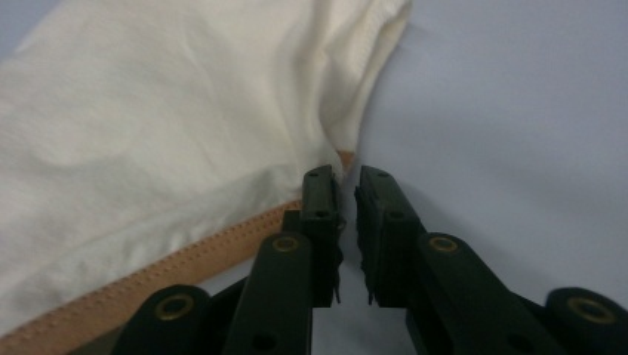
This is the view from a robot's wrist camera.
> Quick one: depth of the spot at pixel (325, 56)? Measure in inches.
About 4.0 in.
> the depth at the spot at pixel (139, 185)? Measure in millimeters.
About 91 mm.
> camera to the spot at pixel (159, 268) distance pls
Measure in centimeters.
About 7.9 cm.
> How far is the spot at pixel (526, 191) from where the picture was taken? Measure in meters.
About 0.111 m.
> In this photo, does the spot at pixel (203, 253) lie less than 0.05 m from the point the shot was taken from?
No.
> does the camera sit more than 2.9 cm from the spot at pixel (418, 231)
Yes.
